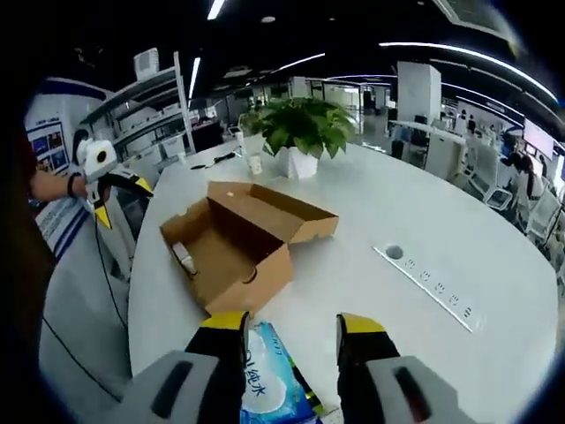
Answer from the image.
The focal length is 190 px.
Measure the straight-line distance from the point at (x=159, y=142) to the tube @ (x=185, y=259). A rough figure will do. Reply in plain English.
About 217 cm.
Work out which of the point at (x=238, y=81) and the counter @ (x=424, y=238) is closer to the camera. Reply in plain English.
The counter @ (x=424, y=238).
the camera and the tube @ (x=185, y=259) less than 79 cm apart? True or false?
true
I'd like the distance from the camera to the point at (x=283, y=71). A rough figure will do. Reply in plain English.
The camera is 455 cm from the point at (x=283, y=71).
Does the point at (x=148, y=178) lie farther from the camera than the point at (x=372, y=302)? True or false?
true
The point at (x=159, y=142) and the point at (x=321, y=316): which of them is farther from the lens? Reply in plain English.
Farther: the point at (x=159, y=142)
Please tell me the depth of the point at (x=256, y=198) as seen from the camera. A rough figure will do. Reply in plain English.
Approximately 53 cm.
